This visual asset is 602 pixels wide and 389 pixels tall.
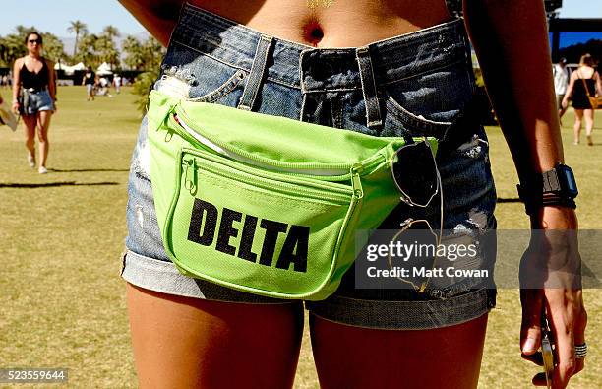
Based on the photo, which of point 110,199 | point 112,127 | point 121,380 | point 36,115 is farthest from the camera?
point 112,127

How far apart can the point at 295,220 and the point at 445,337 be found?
350 millimetres

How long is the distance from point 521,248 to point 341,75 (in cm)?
485

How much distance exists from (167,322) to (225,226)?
214 millimetres

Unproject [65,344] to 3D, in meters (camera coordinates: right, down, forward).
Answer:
(-1.25, 0.79, 3.83)

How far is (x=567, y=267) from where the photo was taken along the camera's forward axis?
4.41 ft

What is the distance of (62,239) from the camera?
6.19m

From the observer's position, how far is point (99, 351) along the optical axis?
3746 millimetres

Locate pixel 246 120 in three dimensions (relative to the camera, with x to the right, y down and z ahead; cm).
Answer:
(-9, -12, 117)

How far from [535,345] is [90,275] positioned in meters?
4.26

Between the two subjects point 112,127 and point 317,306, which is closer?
point 317,306

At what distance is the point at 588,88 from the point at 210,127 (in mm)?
14801

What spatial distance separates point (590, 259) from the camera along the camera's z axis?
17.5ft

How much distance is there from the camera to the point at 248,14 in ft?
4.25

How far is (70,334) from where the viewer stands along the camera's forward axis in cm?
398

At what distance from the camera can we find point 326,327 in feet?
4.16

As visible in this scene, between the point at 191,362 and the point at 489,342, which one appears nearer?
the point at 191,362

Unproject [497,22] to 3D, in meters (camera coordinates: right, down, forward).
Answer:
(0.37, -0.33, 1.37)

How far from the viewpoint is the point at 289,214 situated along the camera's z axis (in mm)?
1148

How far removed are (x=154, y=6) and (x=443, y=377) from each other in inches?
36.1

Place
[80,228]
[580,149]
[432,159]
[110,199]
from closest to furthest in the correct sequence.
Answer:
[432,159], [80,228], [110,199], [580,149]

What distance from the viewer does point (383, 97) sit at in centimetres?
123
